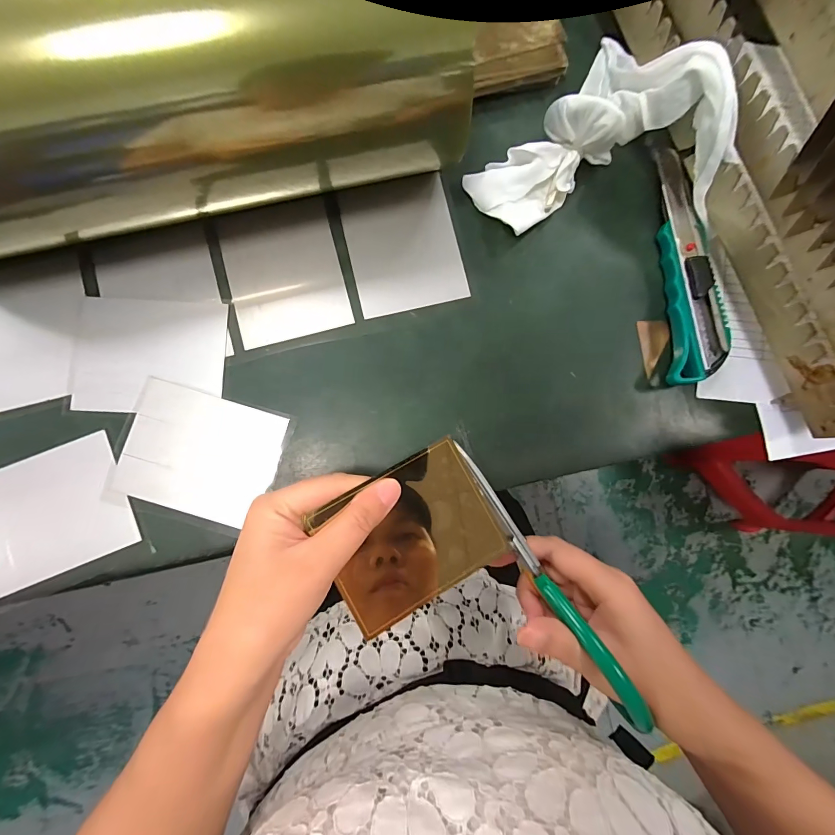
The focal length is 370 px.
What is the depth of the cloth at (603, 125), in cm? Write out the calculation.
Opposite edges: (462, 177), (713, 177)
Physical size: about 17.2 cm
Apparent size = 713 - 462 = 251 px
Distance from the camera = focal length * physical size / apparent size = 370 * 17.2 / 251 = 25.4 cm
